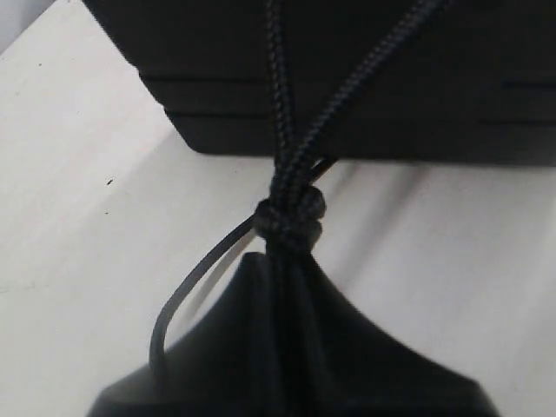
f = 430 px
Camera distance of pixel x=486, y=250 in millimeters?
271 mm.
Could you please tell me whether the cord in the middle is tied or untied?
The cord is tied in a knot.
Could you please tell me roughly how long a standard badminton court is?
A standard badminton court is about 13.4 metres long.
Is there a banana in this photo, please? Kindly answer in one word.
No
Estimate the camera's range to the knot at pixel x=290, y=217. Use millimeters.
120 mm.
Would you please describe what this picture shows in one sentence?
A dark braided cord with a knot in it is seen close up in front of a pale surface, with a large black object behind it and a thin dark cable curving to the left.
